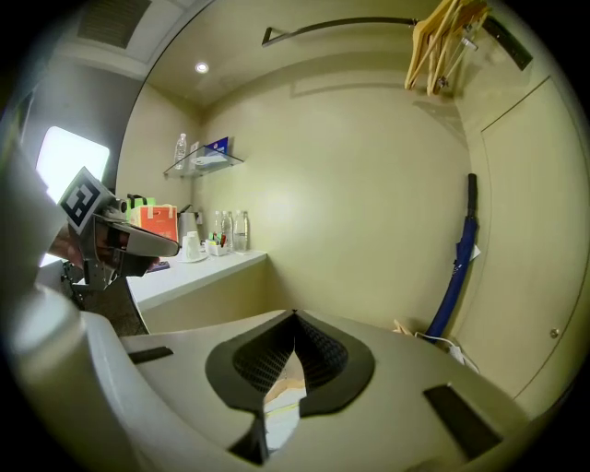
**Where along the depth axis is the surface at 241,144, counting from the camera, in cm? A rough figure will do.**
69 cm from the camera.

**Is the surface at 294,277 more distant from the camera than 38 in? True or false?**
false

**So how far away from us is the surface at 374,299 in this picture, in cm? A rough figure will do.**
It's 52 cm away.

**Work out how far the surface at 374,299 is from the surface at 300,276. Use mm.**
Looks like 342 mm.

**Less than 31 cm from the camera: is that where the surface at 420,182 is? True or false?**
false

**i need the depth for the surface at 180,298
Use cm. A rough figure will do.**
It's roughly 31 cm from the lens.

